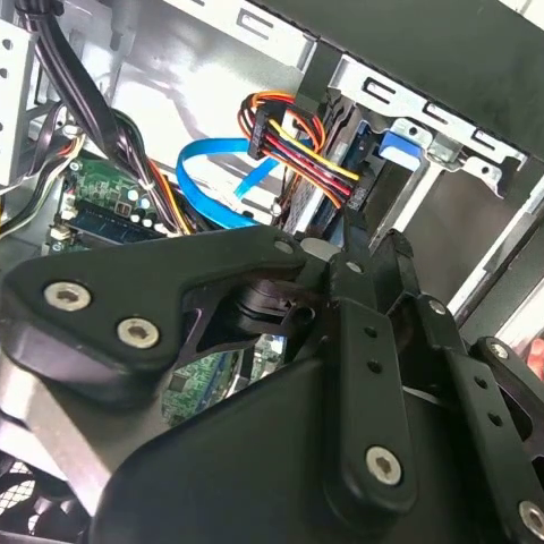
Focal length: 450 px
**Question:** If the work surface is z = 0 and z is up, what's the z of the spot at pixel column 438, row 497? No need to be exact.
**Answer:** 0.30m

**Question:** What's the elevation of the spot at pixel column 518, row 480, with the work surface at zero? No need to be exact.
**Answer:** 0.30m

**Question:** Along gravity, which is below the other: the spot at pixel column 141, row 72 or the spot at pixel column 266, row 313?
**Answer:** The spot at pixel column 141, row 72

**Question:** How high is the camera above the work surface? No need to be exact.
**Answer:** 0.34m

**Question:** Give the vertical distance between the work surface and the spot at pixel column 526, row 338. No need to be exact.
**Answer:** 0.00m

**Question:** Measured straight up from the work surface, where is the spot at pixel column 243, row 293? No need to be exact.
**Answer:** 0.25m

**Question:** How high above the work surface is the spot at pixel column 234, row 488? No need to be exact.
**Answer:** 0.30m

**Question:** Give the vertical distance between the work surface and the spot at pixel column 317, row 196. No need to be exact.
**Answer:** 0.14m

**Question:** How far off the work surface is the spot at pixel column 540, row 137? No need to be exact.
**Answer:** 0.18m

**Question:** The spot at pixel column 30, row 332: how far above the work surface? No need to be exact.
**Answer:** 0.29m

